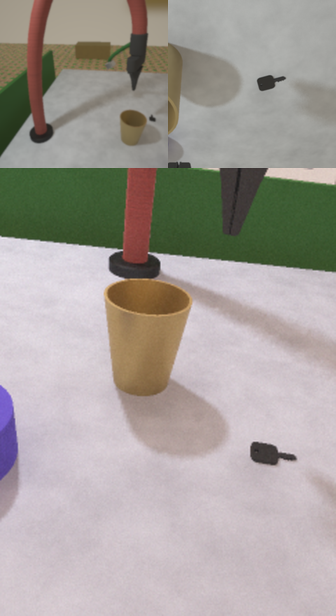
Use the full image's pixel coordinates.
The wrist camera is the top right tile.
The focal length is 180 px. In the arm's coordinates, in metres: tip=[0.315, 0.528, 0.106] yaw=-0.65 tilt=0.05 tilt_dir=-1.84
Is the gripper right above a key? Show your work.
Key: at (268, 82)
Going straight down, the gripper lands at: (203, 40)
Error right in the picture: about 0.099 m
Error up in the picture: about -0.071 m
Picture right, in the arm's axes = (cos(yaw), sin(yaw)) = (cos(-0.65), sin(-0.65)) = (0.796, -0.605)
Picture up, in the arm's axes = (-sin(yaw), cos(yaw)) = (0.605, 0.796)
Move = error right * picture right + error up * picture up = 0.099 * (0.796, -0.605) + (-0.071) * (0.605, 0.796) = (0.036, -0.116) m
New position = tip + move = (0.315, 0.528) + (0.036, -0.116) = (0.351, 0.412) m
Distance to move = sqrt(0.036^2 + (-0.116)^2) = 0.121 m
Lined up (within 0.02 m)? 0.121 >= 0.02, so no
